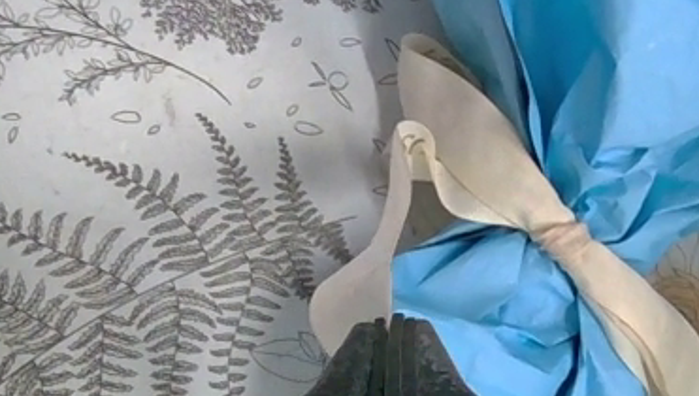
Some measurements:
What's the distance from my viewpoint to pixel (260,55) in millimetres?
282 millimetres
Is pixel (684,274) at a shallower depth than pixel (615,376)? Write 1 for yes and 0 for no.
0
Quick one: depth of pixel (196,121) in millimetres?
273 millimetres
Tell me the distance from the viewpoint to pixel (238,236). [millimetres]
272 millimetres
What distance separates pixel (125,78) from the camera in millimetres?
268 millimetres
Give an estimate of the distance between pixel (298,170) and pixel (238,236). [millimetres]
31 millimetres
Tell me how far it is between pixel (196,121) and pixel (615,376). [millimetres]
158 millimetres
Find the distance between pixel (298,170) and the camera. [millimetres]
280 millimetres
